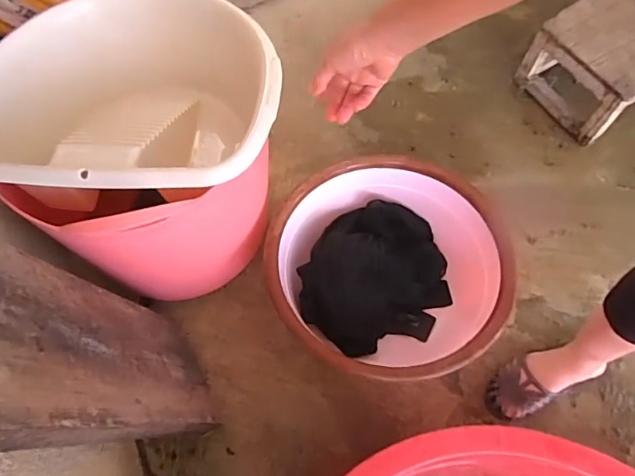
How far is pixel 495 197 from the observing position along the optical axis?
3.521 feet

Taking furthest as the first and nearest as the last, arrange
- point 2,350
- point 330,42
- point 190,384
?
point 330,42, point 190,384, point 2,350

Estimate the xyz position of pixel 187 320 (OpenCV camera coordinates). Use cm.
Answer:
(-25.9, 16.3, 94.8)

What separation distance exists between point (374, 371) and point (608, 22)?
870mm

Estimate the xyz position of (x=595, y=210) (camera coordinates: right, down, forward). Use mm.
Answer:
(557, -55, 1048)

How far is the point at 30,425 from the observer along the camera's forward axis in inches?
16.69

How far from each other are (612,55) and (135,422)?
1082 mm

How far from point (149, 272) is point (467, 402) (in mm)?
612

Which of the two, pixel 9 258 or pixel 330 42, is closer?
pixel 9 258

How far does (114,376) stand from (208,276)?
36.5 centimetres

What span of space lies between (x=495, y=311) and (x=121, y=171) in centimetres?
59.4

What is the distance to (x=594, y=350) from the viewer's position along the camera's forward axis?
0.81m

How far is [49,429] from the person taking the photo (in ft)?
1.50

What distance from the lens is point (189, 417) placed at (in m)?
0.73

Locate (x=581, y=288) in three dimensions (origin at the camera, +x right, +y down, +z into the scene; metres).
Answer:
(0.498, 0.097, 0.979)

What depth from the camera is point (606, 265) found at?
99.8cm

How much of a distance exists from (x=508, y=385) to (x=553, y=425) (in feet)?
0.32

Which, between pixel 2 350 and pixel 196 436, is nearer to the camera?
pixel 2 350

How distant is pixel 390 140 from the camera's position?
115.7 centimetres

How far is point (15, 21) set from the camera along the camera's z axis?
0.89m

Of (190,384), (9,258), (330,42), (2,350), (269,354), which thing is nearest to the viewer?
(2,350)

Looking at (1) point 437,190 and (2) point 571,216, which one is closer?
(1) point 437,190

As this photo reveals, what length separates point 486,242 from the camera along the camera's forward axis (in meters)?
0.88
